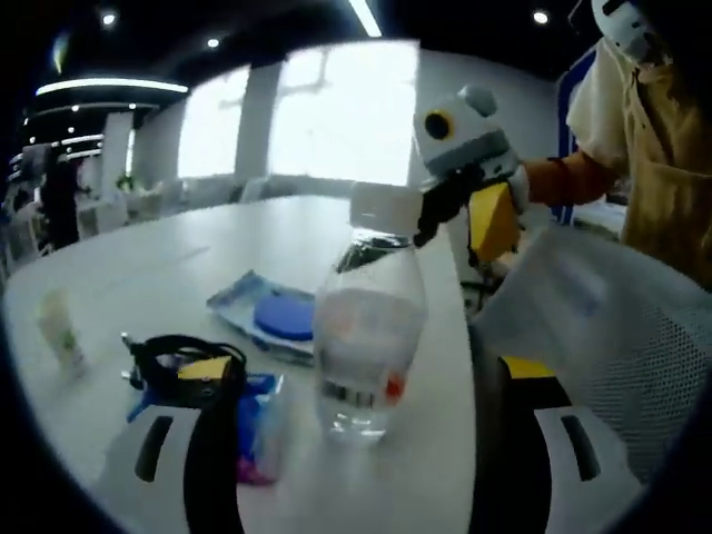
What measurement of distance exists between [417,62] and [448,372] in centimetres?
277.9

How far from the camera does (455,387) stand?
19.9 centimetres

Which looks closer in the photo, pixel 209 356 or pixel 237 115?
pixel 209 356

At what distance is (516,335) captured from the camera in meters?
0.215

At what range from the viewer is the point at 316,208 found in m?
1.241

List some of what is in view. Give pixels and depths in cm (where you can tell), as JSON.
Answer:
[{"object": "clear plastic bottle", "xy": [368, 339]}, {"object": "white mesh chair", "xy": [606, 334]}, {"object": "coiled black cable", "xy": [178, 356]}, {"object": "white table", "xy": [223, 261], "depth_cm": 42.0}, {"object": "small white cup", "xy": [56, 325]}]

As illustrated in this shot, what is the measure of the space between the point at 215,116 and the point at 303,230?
142.67 inches

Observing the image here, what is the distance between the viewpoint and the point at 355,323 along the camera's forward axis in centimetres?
9.4

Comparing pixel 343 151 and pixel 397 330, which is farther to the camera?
pixel 343 151

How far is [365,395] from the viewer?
0.104 metres

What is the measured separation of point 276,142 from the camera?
2.542 metres

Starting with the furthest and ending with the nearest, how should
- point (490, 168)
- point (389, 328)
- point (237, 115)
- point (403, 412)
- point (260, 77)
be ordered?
point (237, 115), point (260, 77), point (403, 412), point (490, 168), point (389, 328)

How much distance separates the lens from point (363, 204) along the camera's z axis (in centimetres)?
9.5

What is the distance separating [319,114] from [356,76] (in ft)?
2.027

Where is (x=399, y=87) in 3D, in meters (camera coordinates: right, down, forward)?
(0.360, -1.810, 1.972)

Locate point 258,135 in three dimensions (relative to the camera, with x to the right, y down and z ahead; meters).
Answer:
(-1.382, -1.623, 2.528)

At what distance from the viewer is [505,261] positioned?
5.296 ft

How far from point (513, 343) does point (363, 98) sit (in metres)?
2.647
